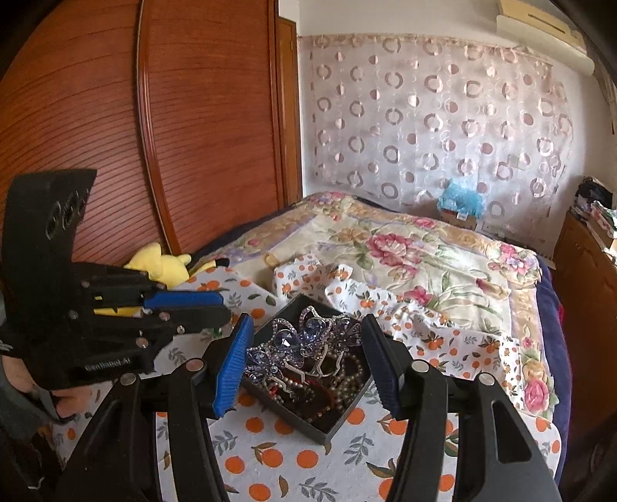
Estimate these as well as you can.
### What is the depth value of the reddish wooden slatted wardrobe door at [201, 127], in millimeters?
approx. 780 mm

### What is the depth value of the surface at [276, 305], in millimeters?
approx. 354 mm

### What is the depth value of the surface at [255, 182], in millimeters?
approx. 1152 mm

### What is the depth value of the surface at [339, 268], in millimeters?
approx. 736 mm

